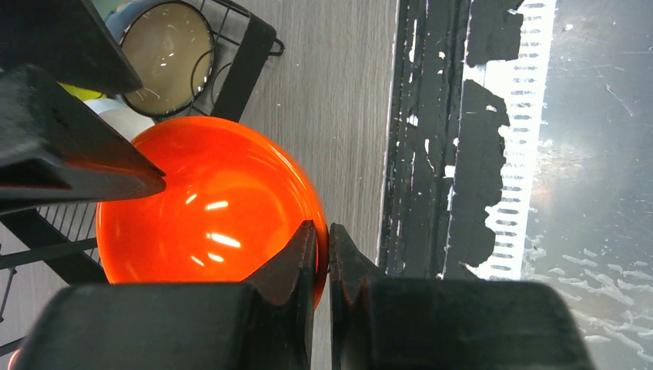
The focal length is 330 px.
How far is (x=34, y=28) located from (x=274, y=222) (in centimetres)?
12.1

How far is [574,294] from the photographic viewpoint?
301 millimetres

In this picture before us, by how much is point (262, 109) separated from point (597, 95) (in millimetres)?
329

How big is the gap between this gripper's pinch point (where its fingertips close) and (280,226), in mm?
31

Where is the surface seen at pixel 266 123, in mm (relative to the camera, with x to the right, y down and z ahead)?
(-71, -75, 394)

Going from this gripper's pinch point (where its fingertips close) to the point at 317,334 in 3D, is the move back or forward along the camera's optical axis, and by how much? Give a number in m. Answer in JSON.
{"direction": "back", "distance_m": 0.053}

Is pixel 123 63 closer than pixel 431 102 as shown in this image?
Yes

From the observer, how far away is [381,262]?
0.362 m

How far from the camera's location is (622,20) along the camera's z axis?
274 millimetres

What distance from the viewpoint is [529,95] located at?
300 millimetres

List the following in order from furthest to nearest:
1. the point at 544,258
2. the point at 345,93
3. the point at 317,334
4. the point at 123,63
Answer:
the point at 345,93
the point at 544,258
the point at 123,63
the point at 317,334

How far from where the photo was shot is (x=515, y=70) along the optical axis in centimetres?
30.2

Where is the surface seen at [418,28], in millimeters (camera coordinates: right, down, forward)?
(92, -157, 329)

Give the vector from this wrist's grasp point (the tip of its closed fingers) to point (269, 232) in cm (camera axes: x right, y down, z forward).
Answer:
(-2.8, 0.6, 2.5)

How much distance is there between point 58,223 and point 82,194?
20.20 inches

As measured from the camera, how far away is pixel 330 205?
0.376 meters

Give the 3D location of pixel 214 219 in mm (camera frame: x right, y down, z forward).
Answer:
(-60, 17, 179)

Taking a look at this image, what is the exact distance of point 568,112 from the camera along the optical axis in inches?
11.45

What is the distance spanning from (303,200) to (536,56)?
0.282m

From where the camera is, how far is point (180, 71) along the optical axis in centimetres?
38.7

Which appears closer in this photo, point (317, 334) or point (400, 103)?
point (317, 334)

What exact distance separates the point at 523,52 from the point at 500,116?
0.195 feet

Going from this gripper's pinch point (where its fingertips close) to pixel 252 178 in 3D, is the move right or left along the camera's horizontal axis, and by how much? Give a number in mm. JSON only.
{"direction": "left", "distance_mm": 35}

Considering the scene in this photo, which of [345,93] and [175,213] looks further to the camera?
[345,93]

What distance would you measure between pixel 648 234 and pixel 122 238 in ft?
1.284

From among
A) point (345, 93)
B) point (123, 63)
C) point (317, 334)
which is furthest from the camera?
point (345, 93)

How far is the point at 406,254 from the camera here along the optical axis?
351 mm
